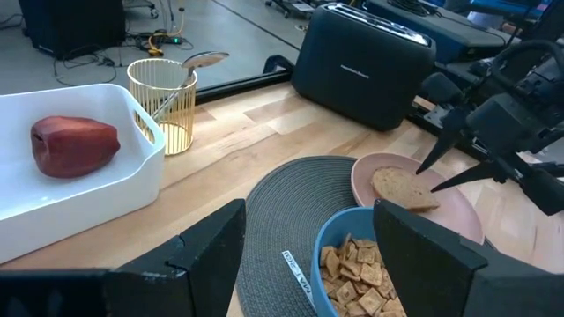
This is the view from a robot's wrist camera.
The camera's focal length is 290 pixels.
**From the camera's view, which way, left or right, would the red apple need to slide to meet the gripper?**
right

**If arms enter from the left and right edges of the photo and the nearer arm always does the grasp, should the right arm take the red apple?**
no

**Suppose the image is mirrored so that its left and right trade places. Is the white tray at column 51, row 207 then on the left or right side?**
right

